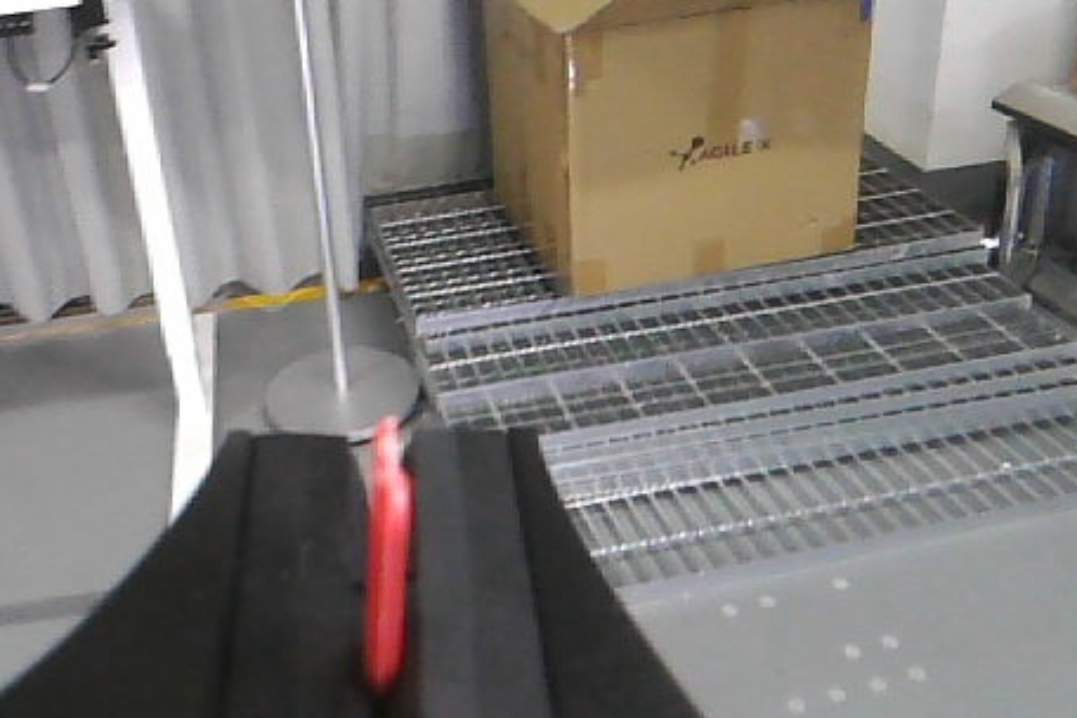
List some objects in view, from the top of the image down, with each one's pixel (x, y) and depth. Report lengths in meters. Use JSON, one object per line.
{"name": "metal grate platform", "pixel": [452, 263], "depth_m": 2.078}
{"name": "metal grate platform", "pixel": [504, 360], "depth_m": 1.845}
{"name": "metal grate platform", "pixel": [778, 376], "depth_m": 1.812}

